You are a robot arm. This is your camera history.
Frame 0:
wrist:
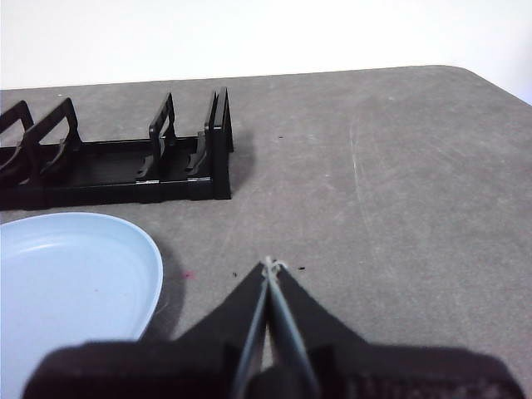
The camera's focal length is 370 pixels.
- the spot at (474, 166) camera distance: 16.1 inches
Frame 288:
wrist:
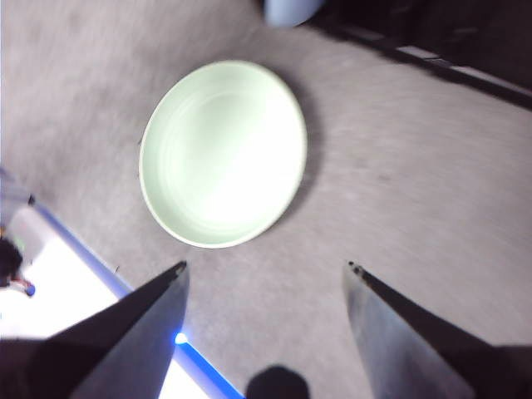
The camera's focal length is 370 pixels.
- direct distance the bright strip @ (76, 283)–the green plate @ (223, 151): 10.2 inches
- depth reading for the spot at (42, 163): 20.9 inches
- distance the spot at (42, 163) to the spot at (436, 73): 20.2 inches
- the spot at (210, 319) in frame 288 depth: 15.7 inches
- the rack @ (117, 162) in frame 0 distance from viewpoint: 17.0 inches
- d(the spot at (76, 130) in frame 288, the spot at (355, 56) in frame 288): 15.0 inches
